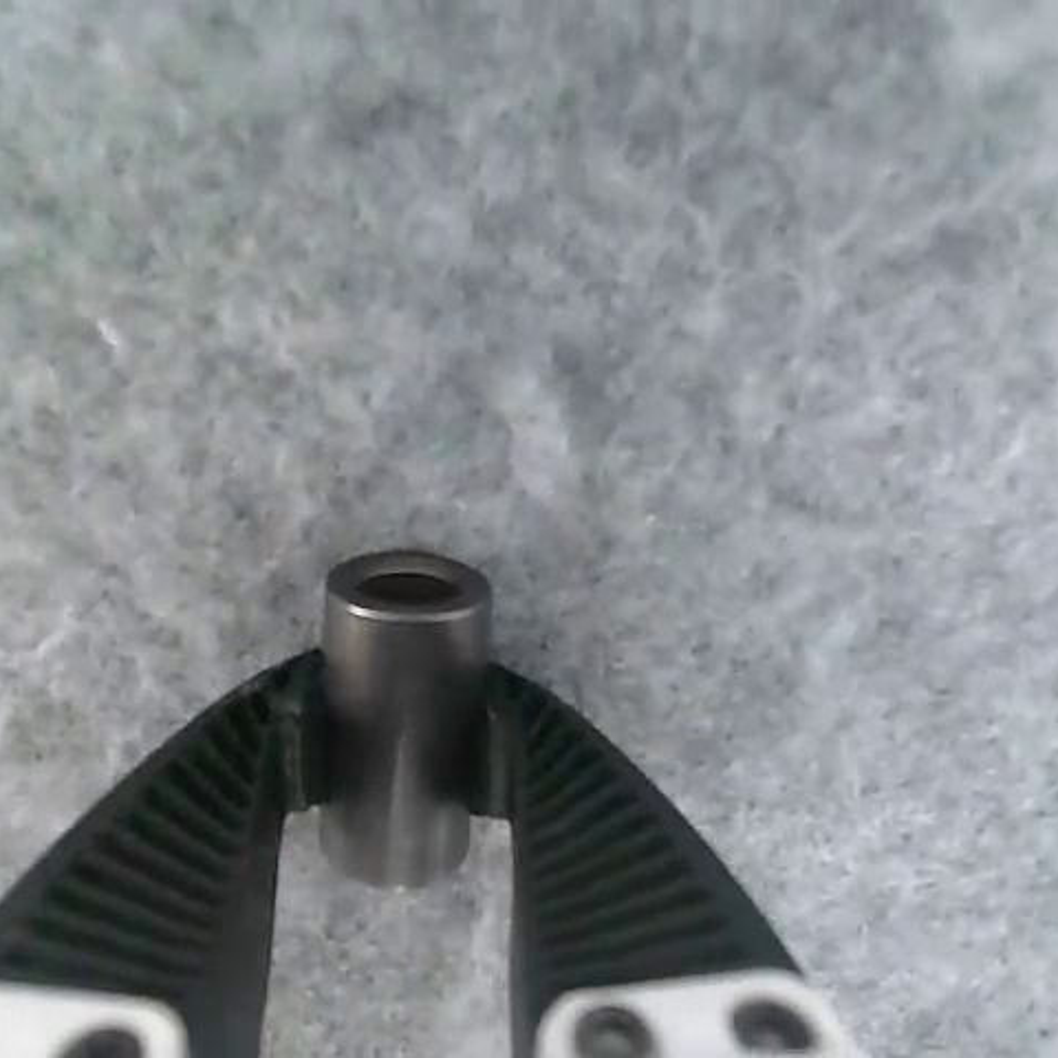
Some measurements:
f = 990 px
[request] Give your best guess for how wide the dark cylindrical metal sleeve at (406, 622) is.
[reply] 16 millimetres
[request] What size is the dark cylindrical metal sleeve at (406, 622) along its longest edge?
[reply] 38 millimetres
